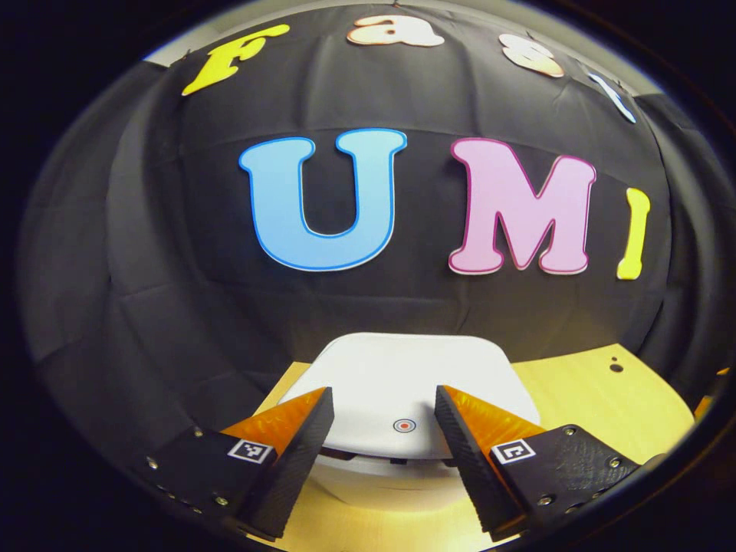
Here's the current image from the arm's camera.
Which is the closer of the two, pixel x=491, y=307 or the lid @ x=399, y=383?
The lid @ x=399, y=383.

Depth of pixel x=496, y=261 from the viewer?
Roughly 45.6 cm from the viewpoint.

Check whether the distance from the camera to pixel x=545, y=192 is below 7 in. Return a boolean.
False

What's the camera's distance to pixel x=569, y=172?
It's about 35.5 cm away.

